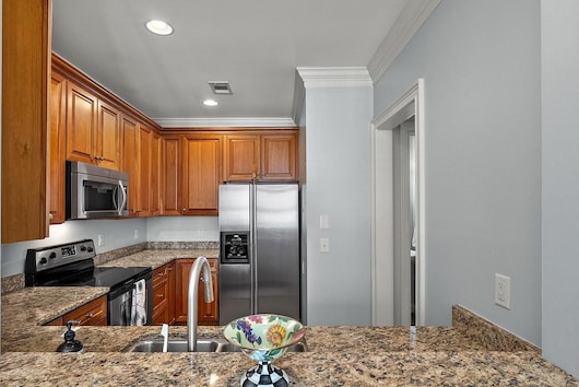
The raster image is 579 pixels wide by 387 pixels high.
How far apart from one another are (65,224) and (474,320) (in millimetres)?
3022

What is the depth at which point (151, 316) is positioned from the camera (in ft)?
9.97

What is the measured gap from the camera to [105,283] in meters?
2.38

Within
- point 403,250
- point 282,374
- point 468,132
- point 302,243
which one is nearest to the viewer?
point 282,374

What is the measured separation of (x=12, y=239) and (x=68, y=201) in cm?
132

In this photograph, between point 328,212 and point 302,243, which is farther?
point 302,243

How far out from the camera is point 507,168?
1242 millimetres

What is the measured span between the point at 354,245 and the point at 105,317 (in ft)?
6.14

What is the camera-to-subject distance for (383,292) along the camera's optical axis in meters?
2.71

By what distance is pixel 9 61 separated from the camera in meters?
1.22

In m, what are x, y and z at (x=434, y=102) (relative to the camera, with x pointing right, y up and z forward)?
(0.70, 0.44, 1.77)

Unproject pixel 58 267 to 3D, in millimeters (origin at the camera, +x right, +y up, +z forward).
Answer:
(-1795, -573, 2612)

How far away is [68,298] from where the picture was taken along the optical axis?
1957mm

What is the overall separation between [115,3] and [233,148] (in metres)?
2.50

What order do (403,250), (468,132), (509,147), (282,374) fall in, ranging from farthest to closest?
(403,250)
(468,132)
(509,147)
(282,374)

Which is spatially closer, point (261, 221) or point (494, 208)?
point (494, 208)

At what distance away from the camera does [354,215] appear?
2831 mm

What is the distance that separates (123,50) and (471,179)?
2.32 metres

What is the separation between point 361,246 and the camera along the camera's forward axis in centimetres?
282

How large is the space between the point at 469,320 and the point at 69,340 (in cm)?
148

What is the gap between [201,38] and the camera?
2.29 m

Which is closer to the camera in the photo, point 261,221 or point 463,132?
point 463,132

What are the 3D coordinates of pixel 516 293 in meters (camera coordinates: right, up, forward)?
(0.75, -0.33, 1.19)
